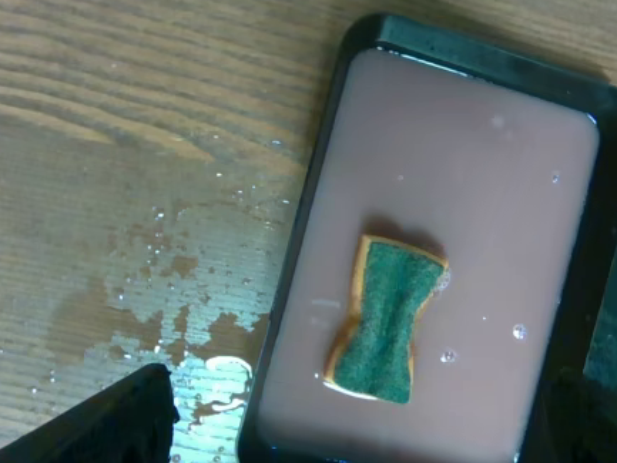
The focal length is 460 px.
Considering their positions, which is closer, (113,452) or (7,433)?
(113,452)

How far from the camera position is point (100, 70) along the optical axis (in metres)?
0.288

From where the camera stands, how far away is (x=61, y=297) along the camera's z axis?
295 mm

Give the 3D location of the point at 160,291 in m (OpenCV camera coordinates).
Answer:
(-0.089, 0.036, 0.294)

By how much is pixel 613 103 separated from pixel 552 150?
48 mm

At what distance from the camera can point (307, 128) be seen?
0.949 ft

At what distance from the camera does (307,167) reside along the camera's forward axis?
0.290 m

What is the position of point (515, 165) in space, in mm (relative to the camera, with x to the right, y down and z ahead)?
(134, -43, 287)

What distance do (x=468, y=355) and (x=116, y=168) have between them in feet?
0.816

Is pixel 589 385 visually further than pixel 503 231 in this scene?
No

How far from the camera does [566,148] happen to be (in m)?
0.286

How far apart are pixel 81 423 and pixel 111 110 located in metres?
0.254

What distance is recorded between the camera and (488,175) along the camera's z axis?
0.943 feet

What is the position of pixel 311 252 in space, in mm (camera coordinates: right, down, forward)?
(3, 13, 291)

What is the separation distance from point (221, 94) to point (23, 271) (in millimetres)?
158

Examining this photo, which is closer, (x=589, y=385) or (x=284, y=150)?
(x=589, y=385)

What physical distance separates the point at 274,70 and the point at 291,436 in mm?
229

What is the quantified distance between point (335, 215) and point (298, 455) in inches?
6.05

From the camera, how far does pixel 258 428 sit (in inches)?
11.66

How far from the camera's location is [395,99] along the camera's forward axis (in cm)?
28.5

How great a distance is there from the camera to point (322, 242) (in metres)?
0.290
